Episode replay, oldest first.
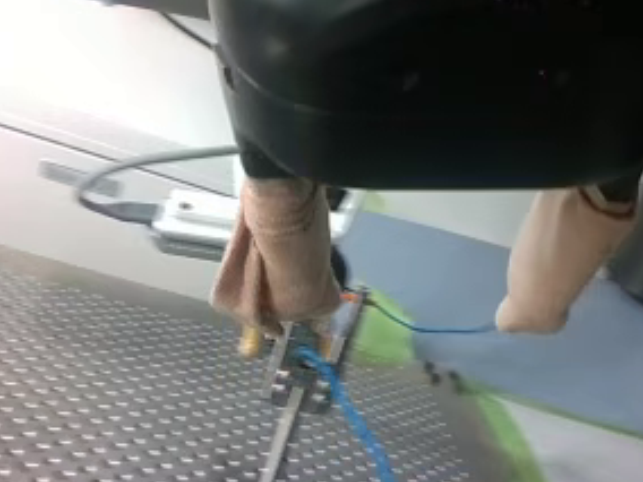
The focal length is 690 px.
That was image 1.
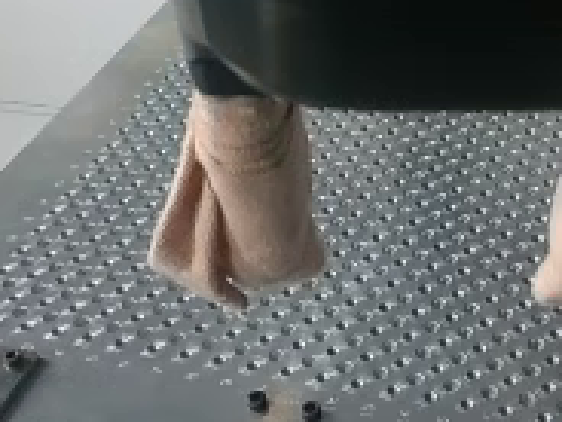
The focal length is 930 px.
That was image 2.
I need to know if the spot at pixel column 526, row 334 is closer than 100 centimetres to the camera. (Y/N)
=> Y.
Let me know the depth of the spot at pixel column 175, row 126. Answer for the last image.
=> I'd estimate 71.5 centimetres.
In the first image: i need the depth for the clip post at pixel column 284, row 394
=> Around 31.6 centimetres.
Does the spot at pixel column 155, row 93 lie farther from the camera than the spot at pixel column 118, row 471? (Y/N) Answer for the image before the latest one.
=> Y.
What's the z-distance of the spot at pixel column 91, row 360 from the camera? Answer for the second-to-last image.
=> It's roughly 52.8 centimetres from the lens.
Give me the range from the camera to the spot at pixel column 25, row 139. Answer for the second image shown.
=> Estimated at 210.4 centimetres.
